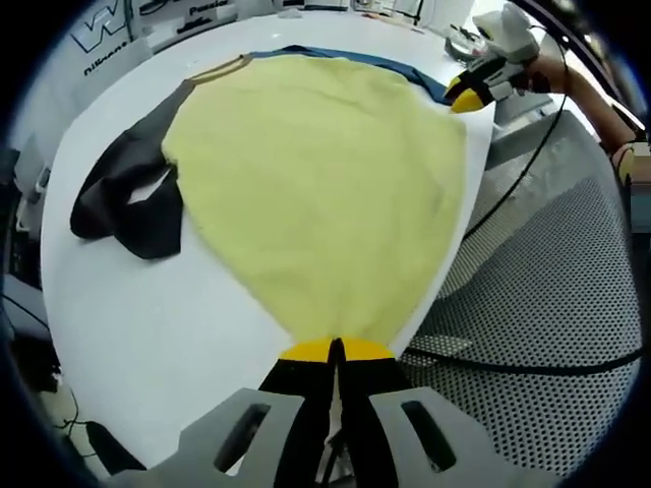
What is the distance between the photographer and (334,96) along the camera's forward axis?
0.215 m

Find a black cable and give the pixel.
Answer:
(529,369)

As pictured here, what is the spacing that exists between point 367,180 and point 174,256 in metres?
0.163

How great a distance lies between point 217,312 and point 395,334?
0.117m

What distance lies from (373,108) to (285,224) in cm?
18.0

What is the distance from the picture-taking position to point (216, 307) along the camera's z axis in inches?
4.77

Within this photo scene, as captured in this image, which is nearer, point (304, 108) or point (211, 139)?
point (211, 139)

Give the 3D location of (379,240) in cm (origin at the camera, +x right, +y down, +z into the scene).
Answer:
(3.5, -0.3, 15.1)

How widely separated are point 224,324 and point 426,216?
0.562 feet

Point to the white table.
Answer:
(132, 336)

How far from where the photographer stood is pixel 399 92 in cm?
24.1

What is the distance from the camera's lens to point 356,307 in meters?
0.133

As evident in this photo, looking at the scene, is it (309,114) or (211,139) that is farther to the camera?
(309,114)

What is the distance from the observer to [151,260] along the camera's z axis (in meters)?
0.124

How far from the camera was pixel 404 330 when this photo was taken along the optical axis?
0.431 feet

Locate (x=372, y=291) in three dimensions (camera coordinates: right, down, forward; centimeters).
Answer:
(2.8, 3.1, 13.8)

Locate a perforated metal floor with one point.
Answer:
[539,336]

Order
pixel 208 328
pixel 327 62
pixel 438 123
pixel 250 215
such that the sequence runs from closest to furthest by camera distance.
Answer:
pixel 208 328 < pixel 250 215 < pixel 438 123 < pixel 327 62

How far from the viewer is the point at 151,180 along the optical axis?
0.485ft

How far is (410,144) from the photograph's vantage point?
0.640 feet
